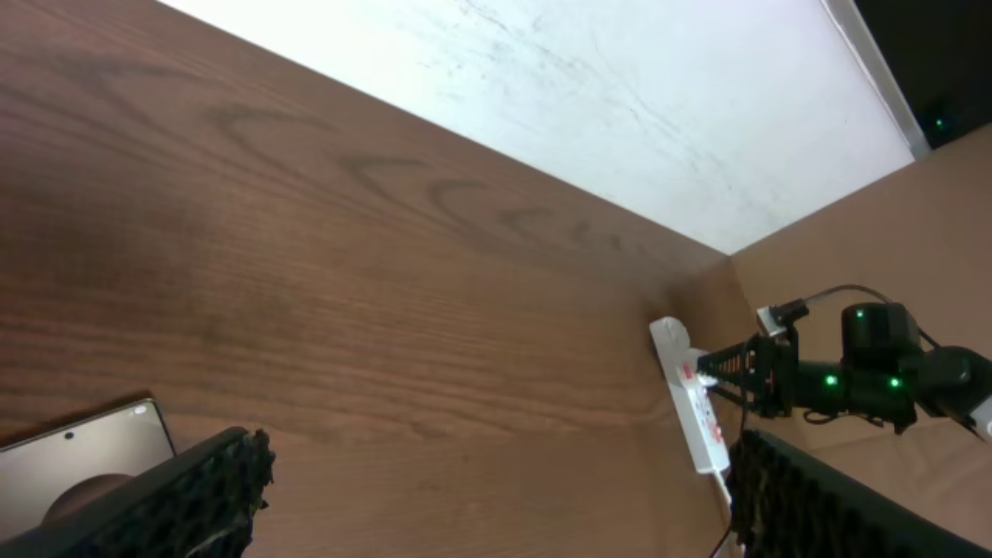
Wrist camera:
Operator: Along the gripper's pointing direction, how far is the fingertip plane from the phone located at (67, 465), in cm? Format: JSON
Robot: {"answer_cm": 10.5}
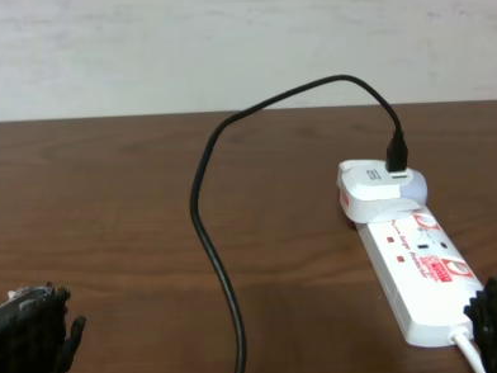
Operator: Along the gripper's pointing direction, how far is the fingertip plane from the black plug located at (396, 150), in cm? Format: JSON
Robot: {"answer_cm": 24.7}
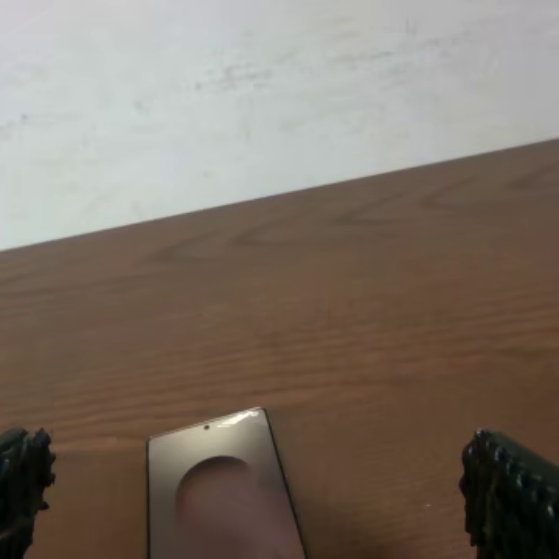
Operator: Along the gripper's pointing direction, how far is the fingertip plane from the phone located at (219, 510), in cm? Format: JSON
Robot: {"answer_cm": 11.6}
